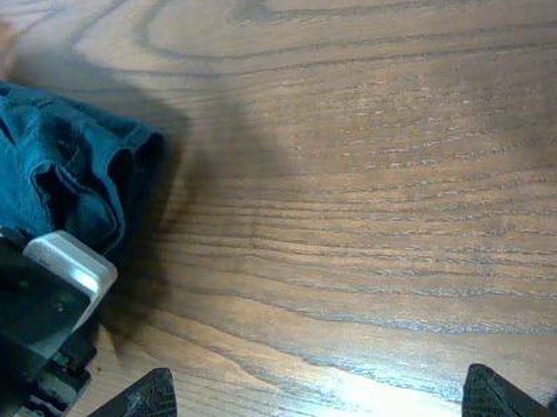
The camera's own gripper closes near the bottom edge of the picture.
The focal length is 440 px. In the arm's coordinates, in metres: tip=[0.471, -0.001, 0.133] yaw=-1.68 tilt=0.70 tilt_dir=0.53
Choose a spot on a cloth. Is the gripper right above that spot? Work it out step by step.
Cloth: pixel (27, 162)
Where the gripper would land: (444, 340)
Gap right in the picture ≈ -0.221 m
Gap up in the picture ≈ 0.098 m
Picture right, in the arm's axes = (cos(yaw), sin(yaw)) = (cos(-1.68), sin(-1.68)) = (-0.109, -0.994)
Picture up, in the arm's axes = (-sin(yaw), cos(yaw)) = (0.994, -0.109)
Move = gap right × picture right + gap up × picture up = -0.221 × (-0.109, -0.994) + 0.098 × (0.994, -0.109) = (0.122, 0.209) m
Goal = tip + move = (0.471, -0.001) + (0.122, 0.209) = (0.593, 0.208) m
Length of the move = √(0.122² + 0.209²) = 0.242 m
Lined up (within 0.02 m)? 0.242 ≥ 0.02, so no
